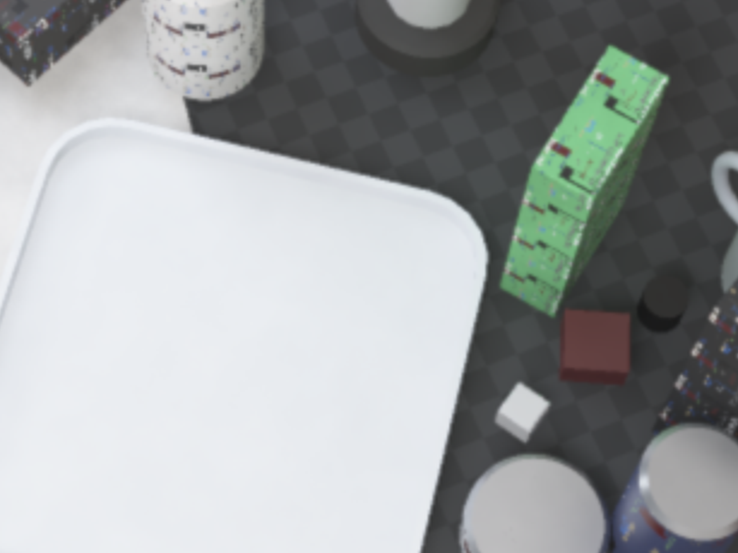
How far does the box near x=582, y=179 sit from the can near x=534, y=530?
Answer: It's about 0.7 feet.
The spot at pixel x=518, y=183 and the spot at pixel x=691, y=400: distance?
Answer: Around 0.7 feet, point to point.
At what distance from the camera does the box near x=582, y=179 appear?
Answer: Approximately 4.0 feet.
